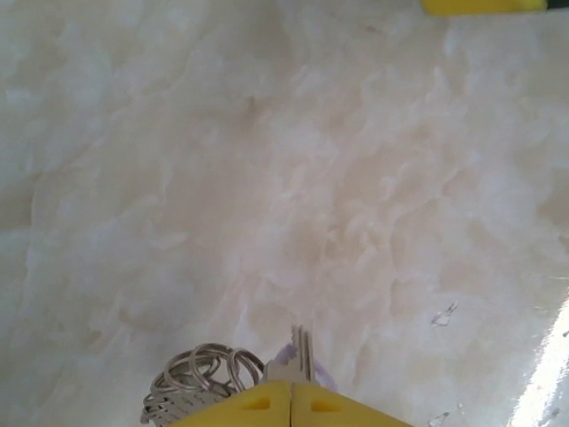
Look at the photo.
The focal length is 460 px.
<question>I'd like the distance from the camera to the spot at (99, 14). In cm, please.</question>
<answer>Somewhere near 27.9cm.</answer>
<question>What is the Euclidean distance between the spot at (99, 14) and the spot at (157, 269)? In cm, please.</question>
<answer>Roughly 15.9cm in a straight line.</answer>
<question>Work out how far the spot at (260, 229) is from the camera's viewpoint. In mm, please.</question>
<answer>It's about 246mm away.</answer>
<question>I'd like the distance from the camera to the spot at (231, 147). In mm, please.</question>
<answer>I'd say 257mm.</answer>
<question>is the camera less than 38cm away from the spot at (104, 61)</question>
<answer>Yes.</answer>
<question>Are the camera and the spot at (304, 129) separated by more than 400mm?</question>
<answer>No.</answer>
